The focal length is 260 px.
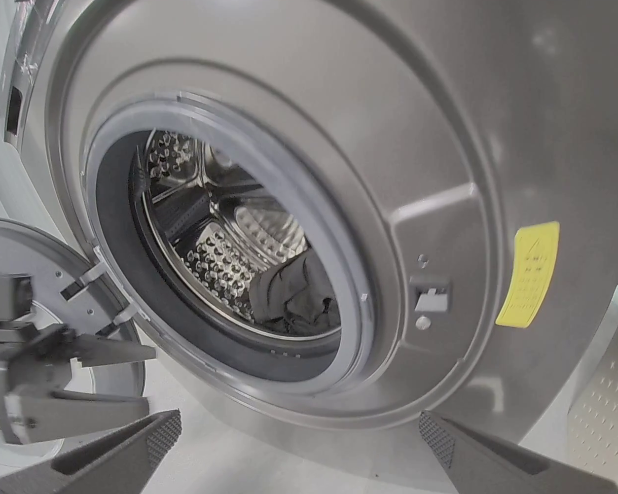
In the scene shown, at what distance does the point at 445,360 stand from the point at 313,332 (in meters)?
0.206

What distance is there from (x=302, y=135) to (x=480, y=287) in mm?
112

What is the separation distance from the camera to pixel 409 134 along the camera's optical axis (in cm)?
9.6

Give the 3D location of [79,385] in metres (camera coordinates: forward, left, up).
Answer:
(0.275, 0.367, -0.210)

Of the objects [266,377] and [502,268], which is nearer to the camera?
[502,268]

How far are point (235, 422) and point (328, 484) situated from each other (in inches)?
9.83

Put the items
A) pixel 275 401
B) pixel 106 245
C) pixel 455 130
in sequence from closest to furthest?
pixel 455 130 < pixel 106 245 < pixel 275 401

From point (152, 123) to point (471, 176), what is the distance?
0.171m

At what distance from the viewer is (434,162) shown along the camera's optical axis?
97 millimetres

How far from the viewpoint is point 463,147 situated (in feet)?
0.288

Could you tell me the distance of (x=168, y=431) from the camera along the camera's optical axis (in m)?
0.073

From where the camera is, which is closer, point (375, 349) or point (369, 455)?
point (375, 349)

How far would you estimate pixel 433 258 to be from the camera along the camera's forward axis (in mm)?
120

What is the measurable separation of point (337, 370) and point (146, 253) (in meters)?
0.292

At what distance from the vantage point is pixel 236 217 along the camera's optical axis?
0.576 m

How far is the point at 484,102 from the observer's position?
7.5cm

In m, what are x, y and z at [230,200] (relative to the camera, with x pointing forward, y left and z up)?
(0.559, 0.175, 0.107)

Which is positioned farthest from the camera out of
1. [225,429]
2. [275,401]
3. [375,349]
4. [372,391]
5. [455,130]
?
[225,429]

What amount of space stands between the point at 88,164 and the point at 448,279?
0.975 feet

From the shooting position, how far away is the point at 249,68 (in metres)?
0.105

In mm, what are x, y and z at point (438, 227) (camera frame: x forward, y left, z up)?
(112, -59, 10)

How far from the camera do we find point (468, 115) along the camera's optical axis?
80mm

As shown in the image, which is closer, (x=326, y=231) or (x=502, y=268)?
(x=502, y=268)
